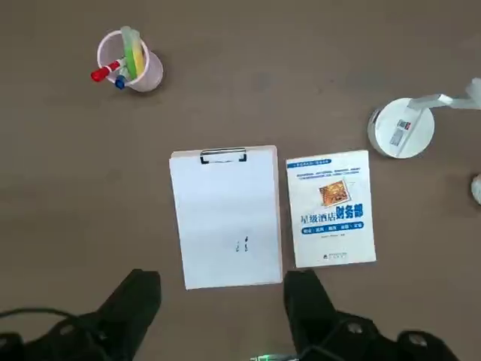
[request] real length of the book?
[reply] 0.244 m.
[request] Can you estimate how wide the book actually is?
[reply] 0.171 m.
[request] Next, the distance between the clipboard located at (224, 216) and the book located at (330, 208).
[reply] 0.226 m.
